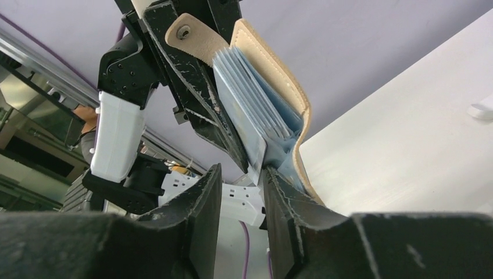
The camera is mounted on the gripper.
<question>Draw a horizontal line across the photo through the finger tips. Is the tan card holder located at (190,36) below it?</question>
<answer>No.</answer>
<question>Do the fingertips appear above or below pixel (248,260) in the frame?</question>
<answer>Above.</answer>
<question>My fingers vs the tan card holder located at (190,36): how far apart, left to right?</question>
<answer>Left by 3.4 cm.</answer>
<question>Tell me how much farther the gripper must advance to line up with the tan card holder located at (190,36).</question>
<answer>Roughly 7.5 cm.</answer>
